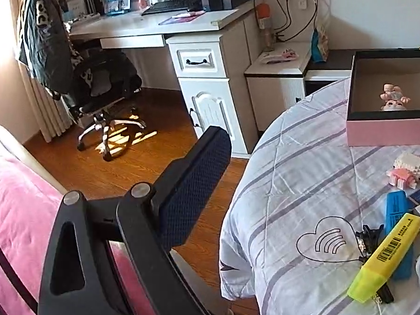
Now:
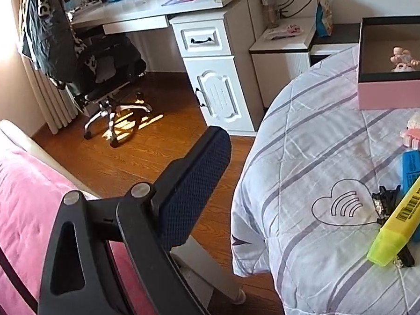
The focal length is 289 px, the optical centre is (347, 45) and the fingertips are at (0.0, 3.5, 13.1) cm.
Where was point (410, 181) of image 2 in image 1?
[393, 222]
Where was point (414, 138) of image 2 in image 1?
[400, 178]
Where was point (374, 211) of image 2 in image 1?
[357, 249]
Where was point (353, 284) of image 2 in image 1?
out of view
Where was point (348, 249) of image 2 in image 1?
[329, 285]
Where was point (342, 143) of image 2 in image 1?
[329, 181]
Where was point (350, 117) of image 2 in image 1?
[338, 154]
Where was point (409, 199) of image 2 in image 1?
[390, 240]
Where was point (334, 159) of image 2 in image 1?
[320, 196]
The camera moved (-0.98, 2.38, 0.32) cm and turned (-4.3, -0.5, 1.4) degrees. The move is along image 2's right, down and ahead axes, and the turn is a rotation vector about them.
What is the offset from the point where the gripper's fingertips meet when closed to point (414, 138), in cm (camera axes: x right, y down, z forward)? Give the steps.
Match in image 1: (400, 178)
Lens distortion: too large to triangulate
Depth by eye ≈ 32.2 cm
Right of the camera ≈ 7.9 cm
Down from the camera ≈ 11.1 cm
Offset = (right, down, depth) − fingertips = (7.9, 11.1, 32.2) − (0.0, 3.5, 13.1) = (7.9, 7.6, 19.1) cm
Is that point where the fingertips would close? no
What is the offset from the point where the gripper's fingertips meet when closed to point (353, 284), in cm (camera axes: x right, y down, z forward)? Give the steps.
Match in image 1: out of view, so can't triangulate
Depth by eye ≈ 17.9 cm
Right of the camera ≈ 0.5 cm
Down from the camera ≈ 19.9 cm
Offset = (right, down, depth) − fingertips = (0.5, 19.9, 17.9) − (0.0, 3.5, 13.1) = (0.5, 16.4, 4.8) cm
Is that point where the fingertips would close? no
